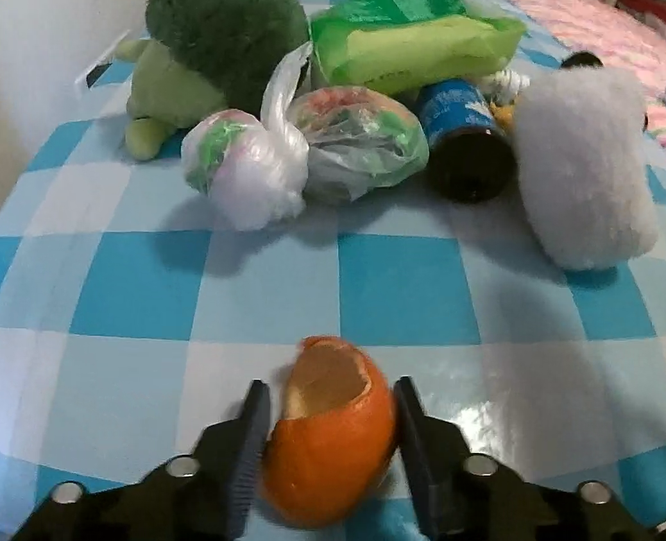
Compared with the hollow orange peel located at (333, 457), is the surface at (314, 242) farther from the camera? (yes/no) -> Yes
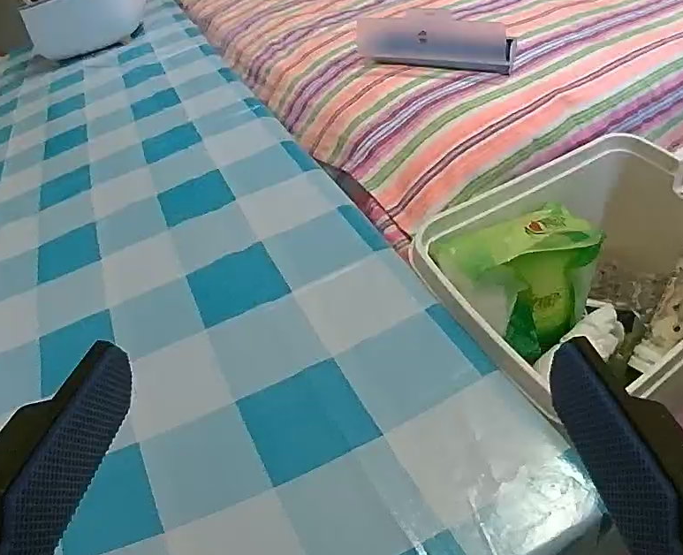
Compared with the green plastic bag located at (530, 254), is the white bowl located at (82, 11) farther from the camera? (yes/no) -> Yes
